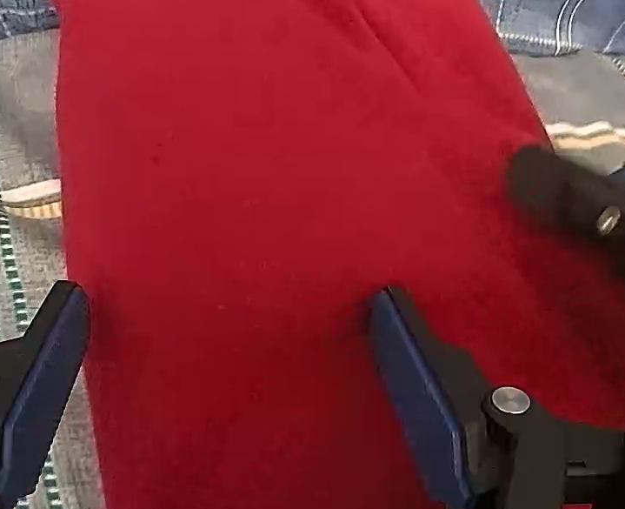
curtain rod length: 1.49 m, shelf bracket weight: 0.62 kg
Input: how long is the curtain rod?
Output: 1.49 m
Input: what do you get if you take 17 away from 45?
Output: 28
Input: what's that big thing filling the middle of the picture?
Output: it's a piece of red cloth.
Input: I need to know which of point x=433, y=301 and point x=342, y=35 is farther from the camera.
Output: Point x=342, y=35.
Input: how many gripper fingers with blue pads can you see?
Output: there are two of them.
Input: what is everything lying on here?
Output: a grey patterned fabric
